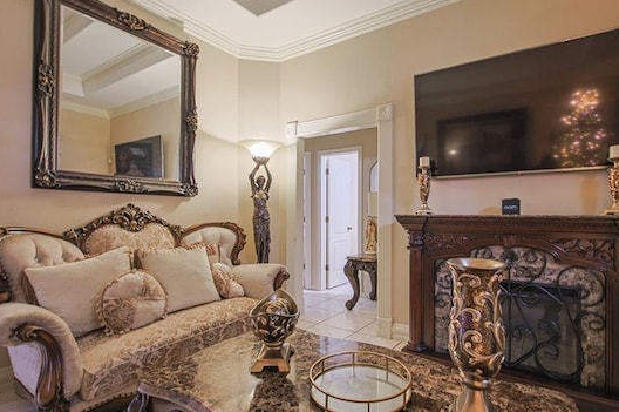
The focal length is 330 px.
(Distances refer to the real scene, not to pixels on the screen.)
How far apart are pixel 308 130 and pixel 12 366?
294 cm

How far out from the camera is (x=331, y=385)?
1.21 metres

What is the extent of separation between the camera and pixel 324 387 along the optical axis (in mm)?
1191

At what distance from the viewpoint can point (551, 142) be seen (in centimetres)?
221

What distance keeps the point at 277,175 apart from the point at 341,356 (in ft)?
8.85

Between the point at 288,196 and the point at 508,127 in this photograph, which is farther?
the point at 288,196

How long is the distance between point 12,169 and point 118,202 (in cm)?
66

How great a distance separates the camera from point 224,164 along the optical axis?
12.1ft

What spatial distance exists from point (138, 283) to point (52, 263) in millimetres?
572

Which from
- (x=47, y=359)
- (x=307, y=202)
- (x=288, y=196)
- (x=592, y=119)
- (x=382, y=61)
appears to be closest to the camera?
(x=47, y=359)

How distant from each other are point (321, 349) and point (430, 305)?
1.31 meters

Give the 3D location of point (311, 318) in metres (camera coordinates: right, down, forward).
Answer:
(0.03, 1.24, 3.63)

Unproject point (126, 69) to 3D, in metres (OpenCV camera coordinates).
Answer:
(-1.53, -1.14, 2.93)

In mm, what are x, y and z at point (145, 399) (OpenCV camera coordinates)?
(-596, 714, 1257)

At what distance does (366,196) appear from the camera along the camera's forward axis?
16.1 feet

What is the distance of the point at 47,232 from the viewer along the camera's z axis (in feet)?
7.65

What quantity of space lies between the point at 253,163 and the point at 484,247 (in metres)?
2.57

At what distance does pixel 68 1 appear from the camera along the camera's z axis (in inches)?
101

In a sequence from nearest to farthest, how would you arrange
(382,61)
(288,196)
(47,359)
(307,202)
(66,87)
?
(47,359) → (66,87) → (382,61) → (288,196) → (307,202)

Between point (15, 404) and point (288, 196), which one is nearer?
point (15, 404)

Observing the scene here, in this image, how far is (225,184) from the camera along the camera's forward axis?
369cm

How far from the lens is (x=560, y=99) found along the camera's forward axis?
2189 millimetres
